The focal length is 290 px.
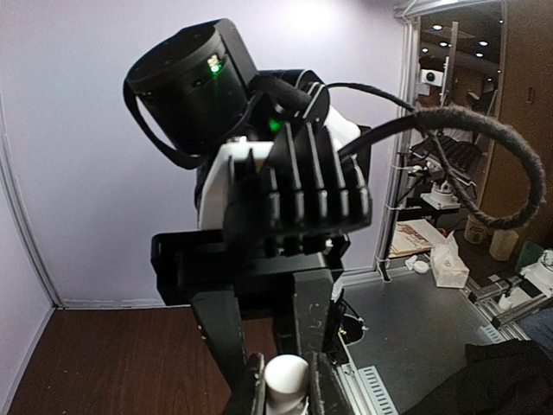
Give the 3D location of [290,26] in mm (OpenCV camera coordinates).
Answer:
(13, -404, 530)

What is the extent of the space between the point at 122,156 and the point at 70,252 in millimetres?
323

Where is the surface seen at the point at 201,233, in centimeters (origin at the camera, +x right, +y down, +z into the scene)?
(-3.8, 0.8, 13.1)

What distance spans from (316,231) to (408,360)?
640mm

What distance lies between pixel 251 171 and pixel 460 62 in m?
3.927

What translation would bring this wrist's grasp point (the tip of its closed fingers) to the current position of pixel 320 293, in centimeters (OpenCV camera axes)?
(1.5, -1.8, 3.3)

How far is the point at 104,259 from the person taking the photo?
667 millimetres

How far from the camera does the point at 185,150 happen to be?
0.158 meters

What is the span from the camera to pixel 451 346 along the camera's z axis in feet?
1.864

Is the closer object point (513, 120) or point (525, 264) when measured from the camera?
point (525, 264)

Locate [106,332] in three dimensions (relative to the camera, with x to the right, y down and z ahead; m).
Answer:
(-0.451, 0.295, 0.604)

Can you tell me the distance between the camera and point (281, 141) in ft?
0.205

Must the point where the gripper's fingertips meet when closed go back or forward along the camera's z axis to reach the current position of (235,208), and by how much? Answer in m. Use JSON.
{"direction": "back", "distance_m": 0.031}

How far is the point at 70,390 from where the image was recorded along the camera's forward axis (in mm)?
435

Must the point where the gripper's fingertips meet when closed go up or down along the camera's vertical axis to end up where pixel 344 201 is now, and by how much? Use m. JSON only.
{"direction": "up", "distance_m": 0.056}

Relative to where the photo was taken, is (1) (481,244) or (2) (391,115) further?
(1) (481,244)

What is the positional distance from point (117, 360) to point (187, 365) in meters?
0.172

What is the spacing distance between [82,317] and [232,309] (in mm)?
782

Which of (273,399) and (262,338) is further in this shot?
(262,338)

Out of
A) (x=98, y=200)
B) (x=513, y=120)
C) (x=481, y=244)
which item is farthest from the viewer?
(x=481, y=244)

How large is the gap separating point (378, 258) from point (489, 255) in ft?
6.994

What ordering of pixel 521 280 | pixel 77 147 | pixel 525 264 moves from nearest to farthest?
pixel 77 147 < pixel 521 280 < pixel 525 264

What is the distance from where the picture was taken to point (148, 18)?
1.533 ft

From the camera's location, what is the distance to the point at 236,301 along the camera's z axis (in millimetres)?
116

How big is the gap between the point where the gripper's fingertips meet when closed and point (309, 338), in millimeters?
28

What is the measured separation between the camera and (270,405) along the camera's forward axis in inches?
2.56

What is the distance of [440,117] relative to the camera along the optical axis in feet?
0.242
